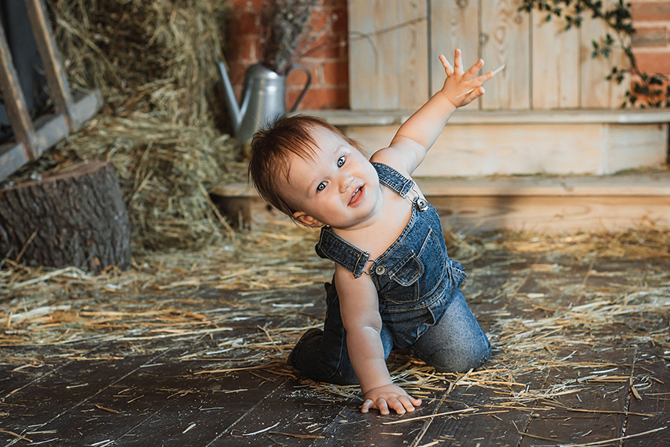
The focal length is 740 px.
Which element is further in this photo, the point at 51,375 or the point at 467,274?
the point at 467,274

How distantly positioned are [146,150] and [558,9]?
6.71 ft

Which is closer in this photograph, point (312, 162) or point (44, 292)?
point (312, 162)

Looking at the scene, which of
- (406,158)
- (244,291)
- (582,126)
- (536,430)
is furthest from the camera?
(582,126)

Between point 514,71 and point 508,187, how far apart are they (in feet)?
2.37

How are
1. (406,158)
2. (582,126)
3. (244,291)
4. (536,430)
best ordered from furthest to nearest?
(582,126), (244,291), (406,158), (536,430)

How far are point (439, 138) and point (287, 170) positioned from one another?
6.75 ft

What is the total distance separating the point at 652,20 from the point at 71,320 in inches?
117

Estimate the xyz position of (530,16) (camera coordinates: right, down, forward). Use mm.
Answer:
(947, -1005, 3596)

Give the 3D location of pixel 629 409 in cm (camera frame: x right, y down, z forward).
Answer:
(58, 37, 146)

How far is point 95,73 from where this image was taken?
12.0ft

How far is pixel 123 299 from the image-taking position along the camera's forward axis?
2.57m

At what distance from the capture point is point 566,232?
3.26 meters

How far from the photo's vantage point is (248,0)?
158 inches

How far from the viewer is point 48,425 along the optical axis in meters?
1.53

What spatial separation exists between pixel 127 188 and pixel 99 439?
2.04 m

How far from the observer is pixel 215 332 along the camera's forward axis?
7.09 feet

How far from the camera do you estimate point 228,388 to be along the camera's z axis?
169 cm

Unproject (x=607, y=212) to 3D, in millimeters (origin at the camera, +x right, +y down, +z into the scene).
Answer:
(1188, -48, 3218)

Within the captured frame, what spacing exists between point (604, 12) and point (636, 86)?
0.39 metres

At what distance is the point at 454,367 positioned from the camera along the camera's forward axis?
1.73 metres

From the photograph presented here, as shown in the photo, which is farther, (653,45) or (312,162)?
(653,45)

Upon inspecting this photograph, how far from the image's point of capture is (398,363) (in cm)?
183
